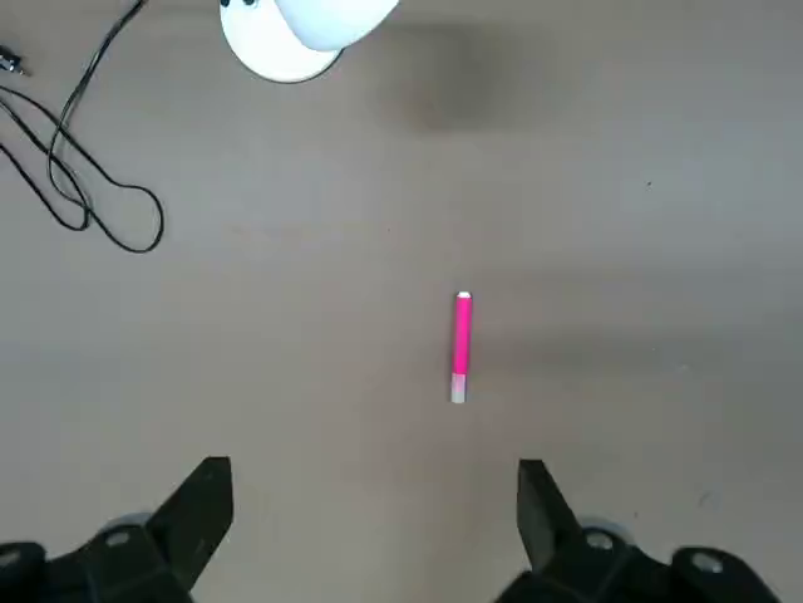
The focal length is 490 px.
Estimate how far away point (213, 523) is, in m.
0.129
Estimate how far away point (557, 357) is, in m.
0.579
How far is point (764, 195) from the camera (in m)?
0.549
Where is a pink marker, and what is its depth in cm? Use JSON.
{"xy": [464, 298], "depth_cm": 56.5}
